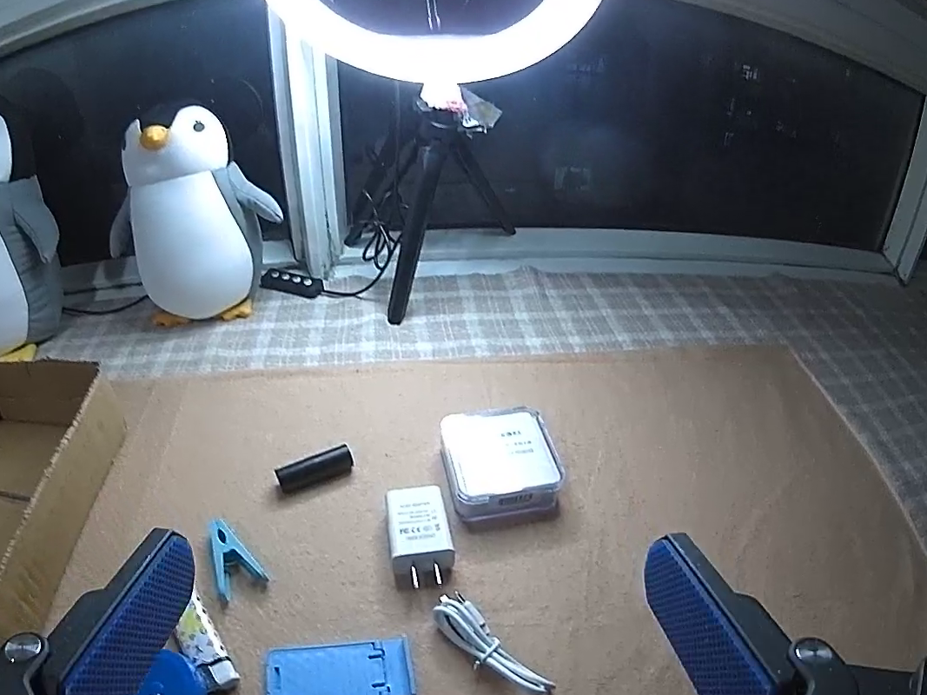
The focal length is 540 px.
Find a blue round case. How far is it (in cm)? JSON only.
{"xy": [168, 694], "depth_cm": 21.9}
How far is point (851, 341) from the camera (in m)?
0.48
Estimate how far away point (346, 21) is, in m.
0.34
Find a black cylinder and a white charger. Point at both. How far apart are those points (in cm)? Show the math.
Black cylinder: at (316, 468), depth ~ 34.7 cm
White charger: at (418, 531), depth ~ 29.7 cm
Gap in the image plane ~ 7.2 cm
Depth gap = 34.7 - 29.7 = 5.0 cm
Distance = sqrt(gap in the image plane**2 + depth gap**2) = sqrt(7.2**2 + 5.0**2) = 8.8 cm
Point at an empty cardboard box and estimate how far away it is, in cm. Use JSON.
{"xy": [86, 438], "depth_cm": 31.7}
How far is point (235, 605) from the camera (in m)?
0.28
